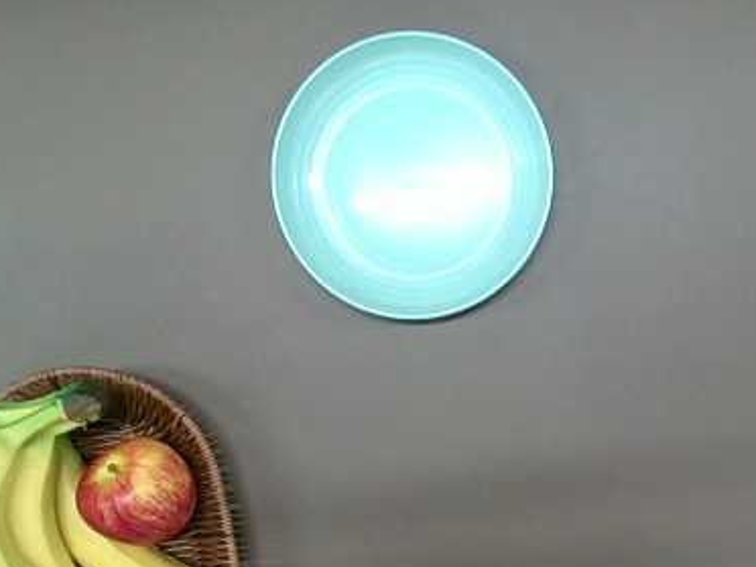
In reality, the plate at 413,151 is 197 millimeters wide.
